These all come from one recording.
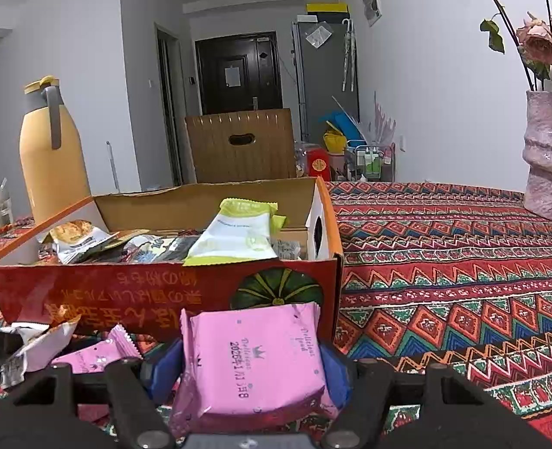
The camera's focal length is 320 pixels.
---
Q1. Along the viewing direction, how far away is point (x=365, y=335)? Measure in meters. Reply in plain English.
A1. Measured from the camera, point (x=365, y=335) is 0.220 m away.

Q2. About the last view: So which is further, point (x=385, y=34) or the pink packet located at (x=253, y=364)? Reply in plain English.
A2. Of point (x=385, y=34) and the pink packet located at (x=253, y=364), the one with the larger depth is point (x=385, y=34).

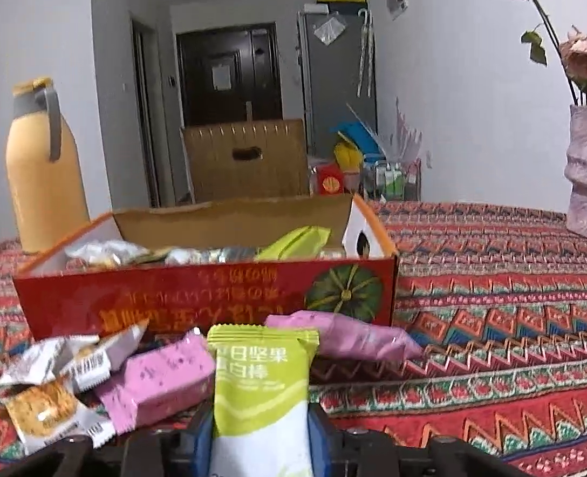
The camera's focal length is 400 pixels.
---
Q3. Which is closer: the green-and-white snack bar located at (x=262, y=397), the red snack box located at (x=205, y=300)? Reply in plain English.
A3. Of the green-and-white snack bar located at (x=262, y=397) and the red snack box located at (x=205, y=300), nearest the camera position is the green-and-white snack bar.

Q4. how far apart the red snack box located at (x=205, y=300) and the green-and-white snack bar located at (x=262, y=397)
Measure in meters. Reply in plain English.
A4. As the crow flies, the red snack box located at (x=205, y=300) to the green-and-white snack bar located at (x=262, y=397) is 0.182 m.

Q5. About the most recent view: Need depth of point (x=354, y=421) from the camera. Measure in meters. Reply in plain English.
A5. The camera is separated from point (x=354, y=421) by 0.218 m.

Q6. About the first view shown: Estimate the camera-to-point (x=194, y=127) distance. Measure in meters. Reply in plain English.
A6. The camera sees point (x=194, y=127) at a depth of 1.120 m.

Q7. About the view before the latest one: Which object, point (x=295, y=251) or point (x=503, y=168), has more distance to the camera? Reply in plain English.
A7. Of point (x=295, y=251) and point (x=503, y=168), the one with the larger depth is point (x=503, y=168).

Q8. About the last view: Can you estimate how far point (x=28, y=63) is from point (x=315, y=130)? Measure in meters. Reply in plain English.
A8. The distance of point (x=315, y=130) from point (x=28, y=63) is about 2.285 m.

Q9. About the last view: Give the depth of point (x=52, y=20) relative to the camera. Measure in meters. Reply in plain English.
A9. In camera coordinates, point (x=52, y=20) has a depth of 2.261 m.

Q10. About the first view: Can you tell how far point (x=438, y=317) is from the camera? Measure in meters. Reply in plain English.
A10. Point (x=438, y=317) sits 0.231 m from the camera.

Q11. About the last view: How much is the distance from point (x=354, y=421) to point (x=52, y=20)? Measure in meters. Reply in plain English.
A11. The straight-line distance between point (x=354, y=421) and point (x=52, y=20) is 3.239 m.

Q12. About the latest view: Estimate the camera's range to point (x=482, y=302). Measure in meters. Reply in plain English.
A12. The depth of point (x=482, y=302) is 0.361 m.

